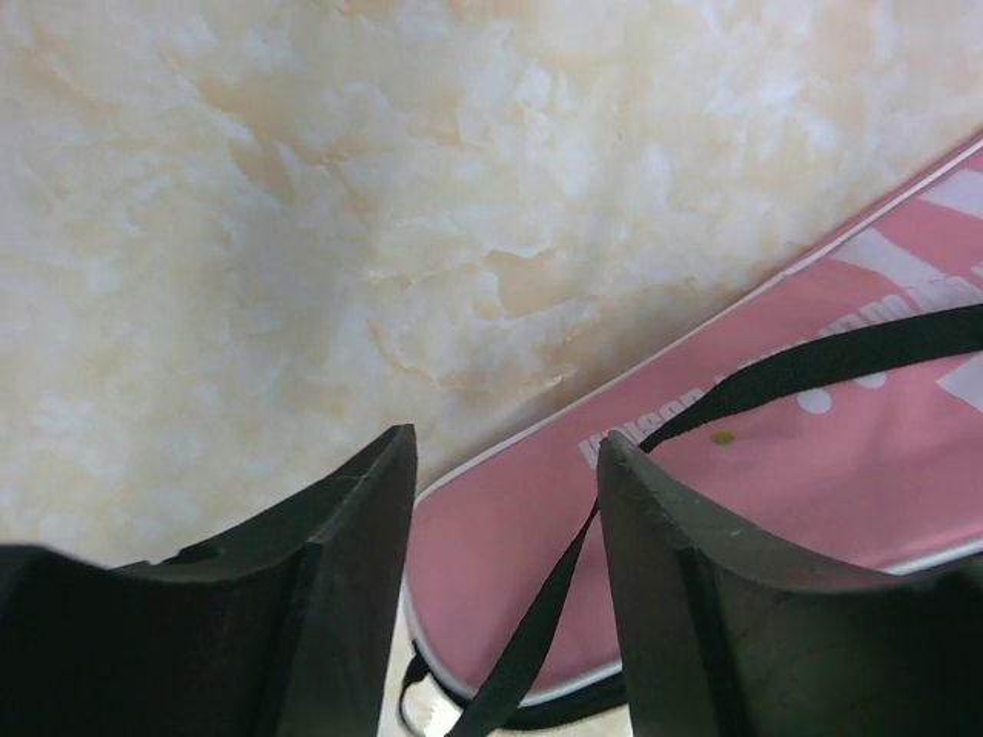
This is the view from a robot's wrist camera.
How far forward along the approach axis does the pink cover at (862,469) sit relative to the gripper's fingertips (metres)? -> 0.025 metres
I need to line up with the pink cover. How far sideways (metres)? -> right 0.124 metres
